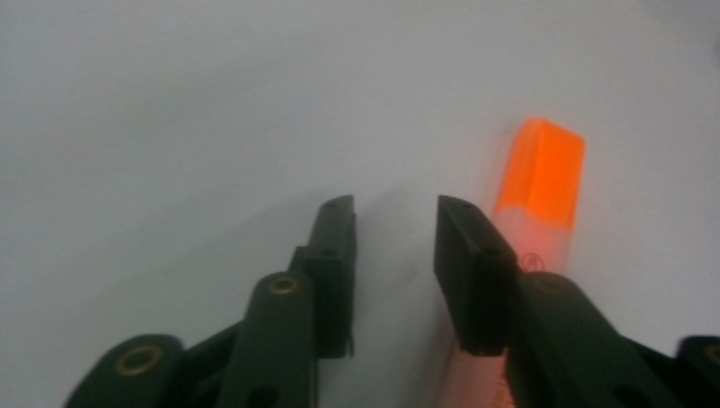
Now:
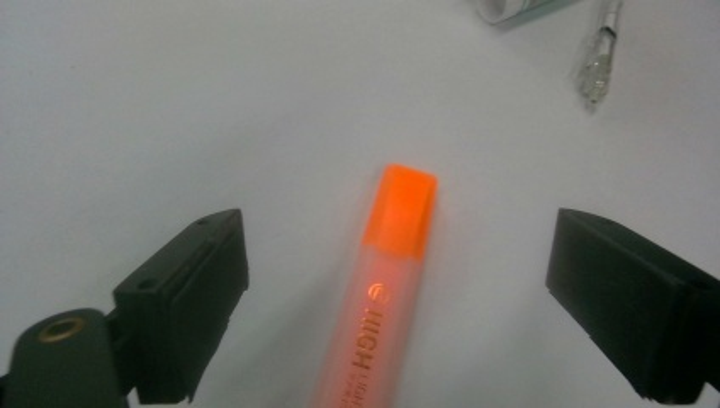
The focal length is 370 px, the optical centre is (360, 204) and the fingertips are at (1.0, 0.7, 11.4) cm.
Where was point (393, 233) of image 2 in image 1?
[545, 198]
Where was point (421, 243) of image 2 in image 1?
[572, 213]
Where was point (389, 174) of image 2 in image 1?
[535, 130]
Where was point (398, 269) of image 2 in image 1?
[550, 239]
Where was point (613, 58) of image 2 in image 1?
out of view
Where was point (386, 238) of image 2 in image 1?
[536, 203]
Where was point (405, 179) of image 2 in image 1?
[553, 138]
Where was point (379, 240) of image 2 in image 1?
[529, 204]
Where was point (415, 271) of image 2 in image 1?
[566, 244]
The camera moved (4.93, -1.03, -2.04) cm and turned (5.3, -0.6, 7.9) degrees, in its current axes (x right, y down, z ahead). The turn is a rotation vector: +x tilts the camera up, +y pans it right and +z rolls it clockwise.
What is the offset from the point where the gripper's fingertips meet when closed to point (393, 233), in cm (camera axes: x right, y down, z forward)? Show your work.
In image 1: (545, 198)
Lens distortion: small
Corrected for the turn = (545, 198) rotated by (-5.3, 0.6, -7.9) degrees = (550, 206)
Disparity in x = 550 − 393 = 157 px
Pixels from centre = 550 − 360 = 190 px
Depth = (focal length × move right − pixels from centre × move ahead) ÷ disparity = (370 × 4.93 − 190 × (-2.04)) ÷ 157 = (1824.1 − (-387.6)) ÷ 157 = 2211.7 ÷ 157 = 14.1 cm
Right of the camera = (x − centre x) × depth ÷ focal length = (393 − 360) × 14.1 ÷ 370 = 1.3 cm
Down from the camera = (y − centre y) × depth ÷ focal length = (233 − 204) × 14.1 ÷ 370 = 1.1 cm
From the fingertips = (right, down, depth) − fingertips = (1.3, 1.1, 14.1) − (1.0, 0.7, 11.4) = (0.3, 0.4, 2.7) cm
Would the fingertips close on that exact spot? no
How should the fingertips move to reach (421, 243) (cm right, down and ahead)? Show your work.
In image 1: (572, 213)
Lens distortion: small
Corrected for the turn = (572, 213) rotated by (-5.3, 0.6, -7.9) degrees = (579, 218)
Disparity in x = 579 − 421 = 158 px
Pixels from centre = 579 − 360 = 219 px
Depth = (focal length × move right − pixels from centre × move ahead) ÷ disparity = (370 × 4.93 − 219 × (-2.04)) ÷ 158 = (1824.1 − (-446.76)) ÷ 158 = 2270.86 ÷ 158 = 14.4 cm
Right of the camera = (x − centre x) × depth ÷ focal length = (421 − 360) × 14.4 ÷ 370 = 2.4 cm
Down from the camera = (y − centre y) × depth ÷ focal length = (243 − 204) × 14.4 ÷ 370 = 1.5 cm
From the fingertips = (right, down, depth) − fingertips = (2.4, 1.5, 14.4) − (1.0, 0.7, 11.4) = (1.4, 0.8, 3.0) cm
Would the fingertips close on that exact spot? no
